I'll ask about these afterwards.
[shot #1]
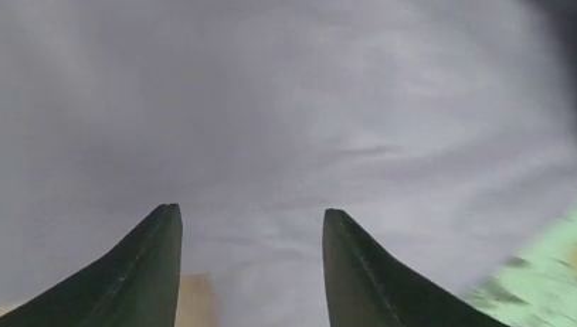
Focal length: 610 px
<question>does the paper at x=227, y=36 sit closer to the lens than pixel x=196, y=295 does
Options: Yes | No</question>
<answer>Yes</answer>
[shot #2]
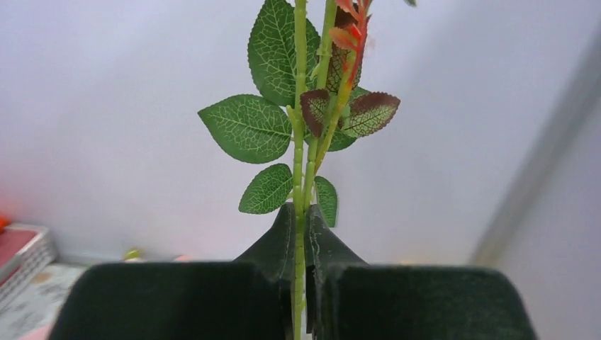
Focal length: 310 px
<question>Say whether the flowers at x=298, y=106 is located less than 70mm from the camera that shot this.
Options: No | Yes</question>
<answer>No</answer>
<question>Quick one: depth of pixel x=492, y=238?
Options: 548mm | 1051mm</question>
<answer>548mm</answer>
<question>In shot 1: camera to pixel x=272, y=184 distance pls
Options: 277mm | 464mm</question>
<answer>277mm</answer>
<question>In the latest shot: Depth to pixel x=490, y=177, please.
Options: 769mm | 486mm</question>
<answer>486mm</answer>
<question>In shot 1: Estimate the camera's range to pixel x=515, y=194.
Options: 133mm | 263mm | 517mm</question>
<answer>263mm</answer>
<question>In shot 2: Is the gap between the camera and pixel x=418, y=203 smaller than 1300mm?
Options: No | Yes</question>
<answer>Yes</answer>
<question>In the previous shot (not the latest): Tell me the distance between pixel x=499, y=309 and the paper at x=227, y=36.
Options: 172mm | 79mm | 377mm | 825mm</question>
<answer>172mm</answer>
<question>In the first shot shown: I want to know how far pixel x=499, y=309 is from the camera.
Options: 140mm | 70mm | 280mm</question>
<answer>280mm</answer>
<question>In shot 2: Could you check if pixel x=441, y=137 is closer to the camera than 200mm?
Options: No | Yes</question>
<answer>No</answer>
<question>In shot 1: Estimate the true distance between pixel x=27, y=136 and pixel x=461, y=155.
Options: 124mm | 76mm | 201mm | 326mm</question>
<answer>201mm</answer>
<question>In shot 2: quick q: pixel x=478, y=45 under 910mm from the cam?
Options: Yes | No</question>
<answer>Yes</answer>
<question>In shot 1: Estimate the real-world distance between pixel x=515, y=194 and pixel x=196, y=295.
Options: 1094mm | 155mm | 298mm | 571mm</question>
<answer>155mm</answer>
